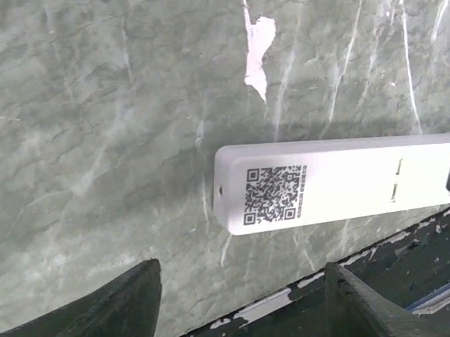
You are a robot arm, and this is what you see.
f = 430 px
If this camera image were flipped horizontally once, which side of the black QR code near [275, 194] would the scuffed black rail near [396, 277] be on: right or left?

Left.

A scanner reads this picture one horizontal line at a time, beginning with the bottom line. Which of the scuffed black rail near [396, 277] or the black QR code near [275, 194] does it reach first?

The scuffed black rail.

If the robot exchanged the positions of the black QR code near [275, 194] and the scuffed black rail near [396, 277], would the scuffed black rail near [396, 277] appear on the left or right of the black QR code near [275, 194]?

Left.

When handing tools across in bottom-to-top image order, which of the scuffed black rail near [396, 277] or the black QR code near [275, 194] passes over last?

The black QR code.

